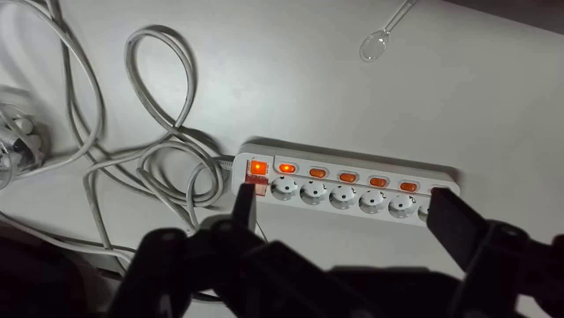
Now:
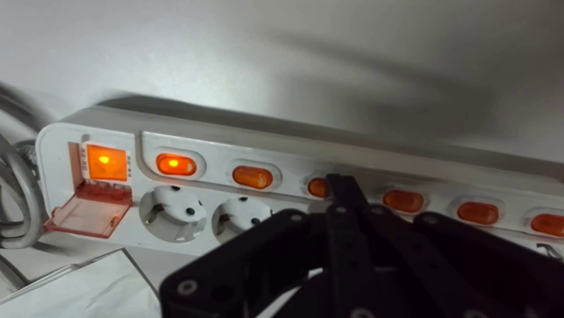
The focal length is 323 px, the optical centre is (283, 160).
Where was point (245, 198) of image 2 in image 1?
[311, 182]
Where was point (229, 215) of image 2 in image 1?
[304, 189]
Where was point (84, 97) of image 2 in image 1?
[242, 139]
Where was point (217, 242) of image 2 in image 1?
[301, 200]
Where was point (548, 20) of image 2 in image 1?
[436, 109]
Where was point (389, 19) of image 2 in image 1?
[372, 109]
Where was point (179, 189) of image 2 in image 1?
[283, 178]
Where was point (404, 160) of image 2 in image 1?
[379, 165]
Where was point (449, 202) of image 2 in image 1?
[397, 182]
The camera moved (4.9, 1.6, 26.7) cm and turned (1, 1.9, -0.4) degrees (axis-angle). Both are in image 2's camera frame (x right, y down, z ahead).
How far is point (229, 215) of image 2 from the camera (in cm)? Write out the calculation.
Match in image 1: (304, 189)
Lens distortion: small
With the camera's turn undone = (304, 189) rotated by (-1, -1.9, 0.4) degrees = (293, 195)
Shift in x = 293 - 229 = 64 px
Pixels from centre = 293 - 283 = 10 px
Depth = (focal length * move right - pixels from centre * move ahead) / shift = (323 * 4.9 - 10 * 26.7) / 64 = (1582.7 - 267) / 64 = 1315.7 / 64 = 20.6 cm
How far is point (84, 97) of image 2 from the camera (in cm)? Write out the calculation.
Match in image 1: (242, 139)
Lens distortion: small
With the camera's turn undone = (242, 139) rotated by (-1, -1.9, 0.4) degrees = (231, 144)
Shift in x = 231 - 84 = 147 px
Pixels from centre = 231 - 283 = -52 px
Depth = (focal length * move right - pixels from centre * move ahead) / shift = (323 * 4.9 - (-52) * 26.7) / 147 = (1582.7 - (-1388.4)) / 147 = 2971.1 / 147 = 20.2 cm
